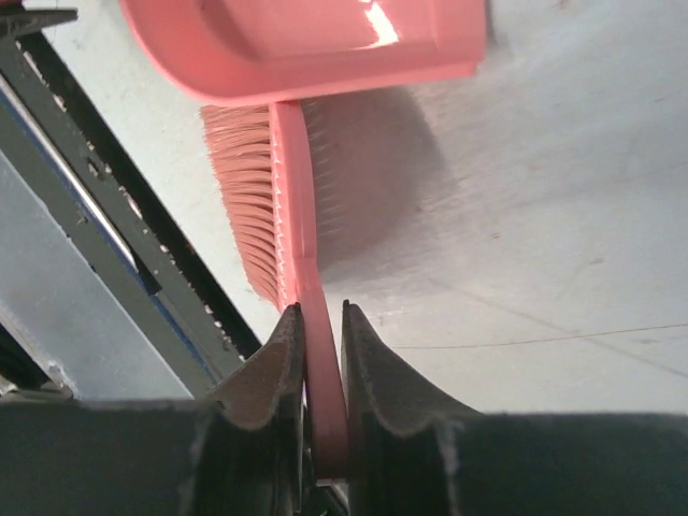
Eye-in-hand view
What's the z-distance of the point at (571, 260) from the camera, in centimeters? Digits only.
17
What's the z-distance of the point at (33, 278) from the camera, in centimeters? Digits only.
49
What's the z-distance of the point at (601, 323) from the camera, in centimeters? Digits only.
18
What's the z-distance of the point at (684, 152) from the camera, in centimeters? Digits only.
14
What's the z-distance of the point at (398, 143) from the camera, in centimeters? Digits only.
18
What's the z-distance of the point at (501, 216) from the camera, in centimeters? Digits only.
18
